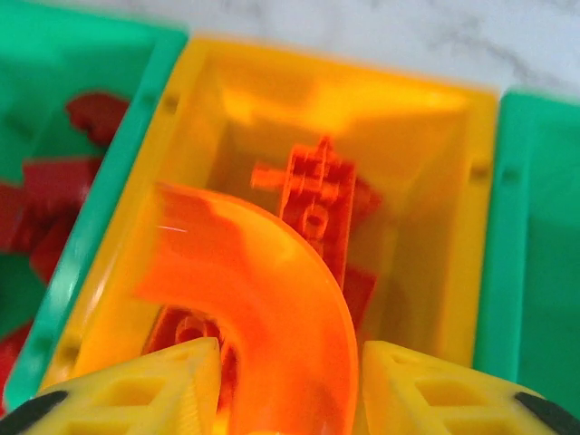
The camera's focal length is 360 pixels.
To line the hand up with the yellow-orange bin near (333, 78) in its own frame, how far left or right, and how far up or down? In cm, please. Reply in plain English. In the gripper's own frame, pointing the fingers straight at the yellow-orange bin near (333, 78) calls for a shift of 1.5 cm right and 6.4 cm up.
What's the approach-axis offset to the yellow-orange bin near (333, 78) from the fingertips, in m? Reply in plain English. The along-axis distance from the fingertips to the yellow-orange bin near (333, 78) works out to 0.074 m.
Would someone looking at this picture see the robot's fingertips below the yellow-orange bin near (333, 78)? Yes.
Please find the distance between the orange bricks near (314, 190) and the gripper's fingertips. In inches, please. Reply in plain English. The orange bricks near (314, 190) sits 3.1 in from the gripper's fingertips.
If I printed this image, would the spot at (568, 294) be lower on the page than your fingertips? No.
